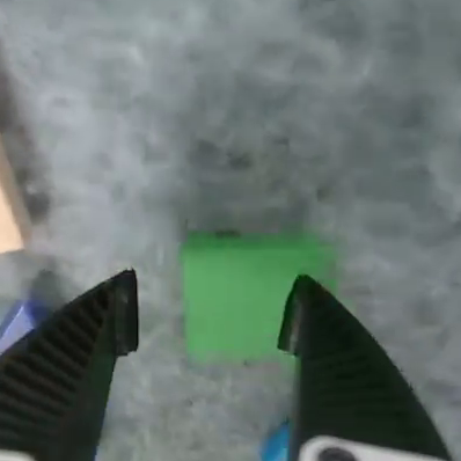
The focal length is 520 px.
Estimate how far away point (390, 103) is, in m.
0.12
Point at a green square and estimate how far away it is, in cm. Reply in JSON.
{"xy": [253, 292], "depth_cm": 12.9}
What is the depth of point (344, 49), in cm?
11.2
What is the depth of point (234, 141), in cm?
12.2
